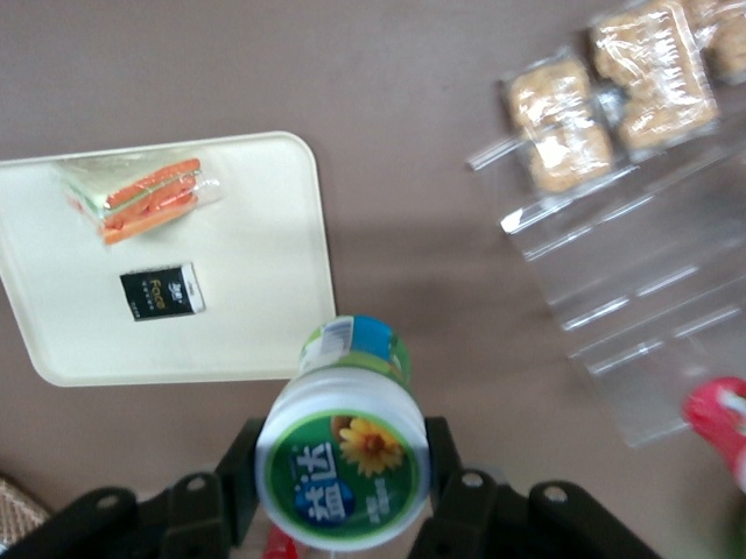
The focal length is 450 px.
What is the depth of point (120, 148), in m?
0.462
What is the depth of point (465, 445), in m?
0.533
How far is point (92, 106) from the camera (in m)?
0.451
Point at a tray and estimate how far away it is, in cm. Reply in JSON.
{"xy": [274, 349], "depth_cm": 51.5}
